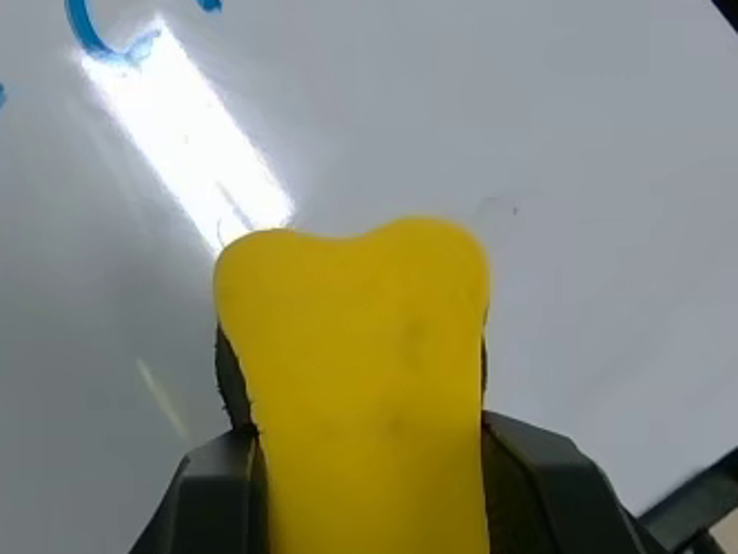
closest to cam between the surface at x=63, y=375 and the yellow eraser at x=377, y=506?
=> yellow eraser at x=377, y=506
Report the depth value at the surface at x=677, y=382. (in inches) Digits only.
=> 6.8
Find the depth of the surface at x=610, y=311. (in inches) Digits only.
=> 6.8
What depth would a depth sensor at the camera report for the surface at x=322, y=406 in inches? Digits only.
=> 3.6
Please estimate how far the surface at x=674, y=52 lies from the yellow eraser at x=377, y=506. (in inches) Digits only.
=> 5.2
Depth estimate for the surface at x=100, y=317, please. (in inches) Digits only.
=> 6.3
